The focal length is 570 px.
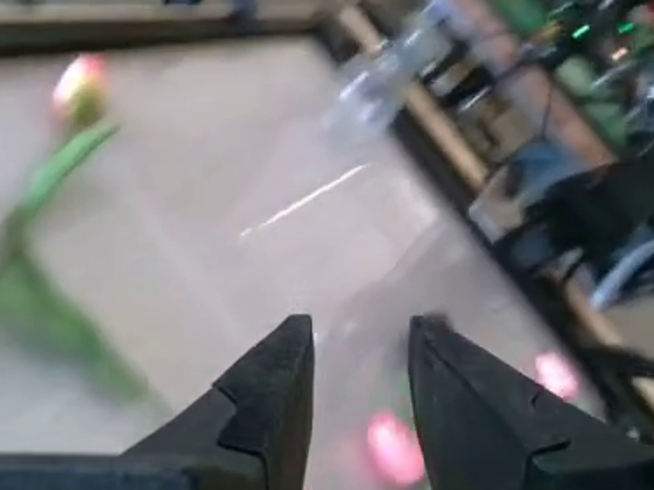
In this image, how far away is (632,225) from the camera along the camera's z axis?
1.861 feet

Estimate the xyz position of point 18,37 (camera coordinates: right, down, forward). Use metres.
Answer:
(-0.197, -0.132, 0.354)

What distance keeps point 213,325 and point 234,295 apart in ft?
0.103

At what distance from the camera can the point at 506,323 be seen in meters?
0.599

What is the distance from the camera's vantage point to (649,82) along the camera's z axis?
1.258 ft

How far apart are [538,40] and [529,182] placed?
3.403 ft

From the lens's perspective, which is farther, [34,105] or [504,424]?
[34,105]

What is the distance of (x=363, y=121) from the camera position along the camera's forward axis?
0.552m

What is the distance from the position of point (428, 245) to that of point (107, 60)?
0.342 metres

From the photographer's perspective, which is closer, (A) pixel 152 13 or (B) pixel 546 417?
(B) pixel 546 417

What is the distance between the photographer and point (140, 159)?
1.251 feet

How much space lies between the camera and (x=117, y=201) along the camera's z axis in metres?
0.349

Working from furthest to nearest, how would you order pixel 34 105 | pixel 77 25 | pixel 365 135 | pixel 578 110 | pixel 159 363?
pixel 578 110 > pixel 365 135 > pixel 77 25 > pixel 34 105 > pixel 159 363

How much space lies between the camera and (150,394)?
294 mm

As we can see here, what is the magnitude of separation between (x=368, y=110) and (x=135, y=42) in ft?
0.723

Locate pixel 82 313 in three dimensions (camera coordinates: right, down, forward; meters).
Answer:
(-0.128, 0.036, 0.292)

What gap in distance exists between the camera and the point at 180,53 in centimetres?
47.8

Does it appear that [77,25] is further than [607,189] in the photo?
No

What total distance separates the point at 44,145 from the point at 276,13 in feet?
1.161

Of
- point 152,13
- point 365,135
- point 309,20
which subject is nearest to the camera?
point 152,13

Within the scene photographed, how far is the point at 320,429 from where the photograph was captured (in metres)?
0.355

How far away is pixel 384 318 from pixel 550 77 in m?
1.367

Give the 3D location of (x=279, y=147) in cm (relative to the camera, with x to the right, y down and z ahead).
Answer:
(-4.2, -8.6, 50.1)
